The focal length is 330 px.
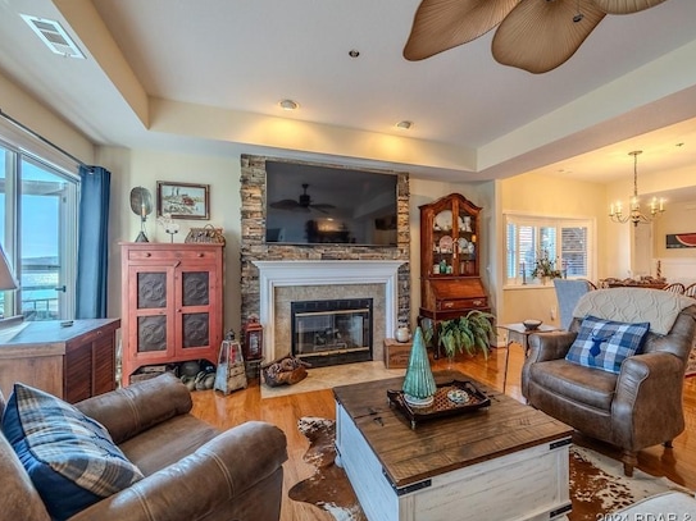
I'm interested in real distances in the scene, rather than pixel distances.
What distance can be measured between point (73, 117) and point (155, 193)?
90cm

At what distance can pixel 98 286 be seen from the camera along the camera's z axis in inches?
123

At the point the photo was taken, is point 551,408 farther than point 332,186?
No

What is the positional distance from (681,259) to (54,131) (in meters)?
9.07

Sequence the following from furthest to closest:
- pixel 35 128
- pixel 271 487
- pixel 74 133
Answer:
pixel 74 133 > pixel 35 128 > pixel 271 487

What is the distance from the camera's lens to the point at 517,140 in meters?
3.37

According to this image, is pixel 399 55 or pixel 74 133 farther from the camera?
pixel 74 133

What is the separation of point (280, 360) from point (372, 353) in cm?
116

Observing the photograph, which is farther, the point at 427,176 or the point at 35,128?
the point at 427,176

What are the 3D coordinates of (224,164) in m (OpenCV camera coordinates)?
(-1.34, -1.06, 3.71)

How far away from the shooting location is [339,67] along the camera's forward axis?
2.40 m

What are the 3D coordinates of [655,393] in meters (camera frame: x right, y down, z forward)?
(1.73, 0.75, 1.71)

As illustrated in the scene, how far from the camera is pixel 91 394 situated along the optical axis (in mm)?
1920

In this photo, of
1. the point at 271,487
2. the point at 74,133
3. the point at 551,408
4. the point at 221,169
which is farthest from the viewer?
the point at 221,169

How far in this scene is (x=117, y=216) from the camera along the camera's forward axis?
11.3 ft

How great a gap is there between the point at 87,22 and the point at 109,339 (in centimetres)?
184

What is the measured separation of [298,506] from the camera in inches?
64.5

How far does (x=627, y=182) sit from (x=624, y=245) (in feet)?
3.57

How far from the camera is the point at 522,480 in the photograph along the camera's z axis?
53.2 inches

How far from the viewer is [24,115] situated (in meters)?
2.39

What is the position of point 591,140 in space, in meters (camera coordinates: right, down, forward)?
(2.27, -1.12, 2.88)

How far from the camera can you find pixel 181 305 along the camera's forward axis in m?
3.17

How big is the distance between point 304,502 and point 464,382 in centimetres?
107
